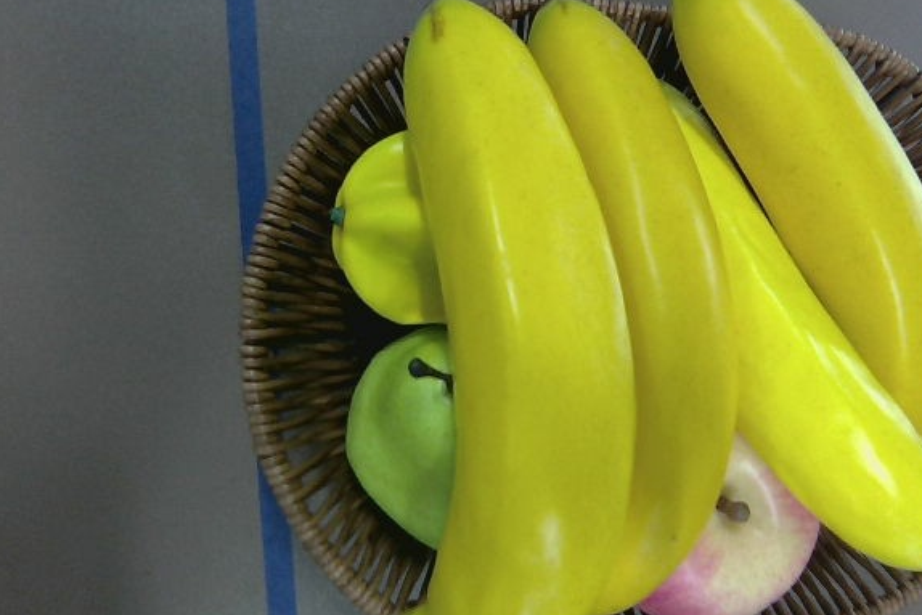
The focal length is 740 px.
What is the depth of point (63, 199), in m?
0.254
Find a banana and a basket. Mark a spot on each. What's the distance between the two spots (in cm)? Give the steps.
Banana: pixel (823, 161), depth ≈ 21.6 cm
Basket: pixel (312, 338), depth ≈ 25.2 cm
Gap in the image plane ≈ 16.6 cm
Depth gap = 25.2 - 21.6 = 3.6 cm
Distance = √(gap in the image plane² + depth gap²) = √(16.6² + 3.6²) = 17.0 cm
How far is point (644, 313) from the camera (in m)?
0.181
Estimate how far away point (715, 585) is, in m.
0.227
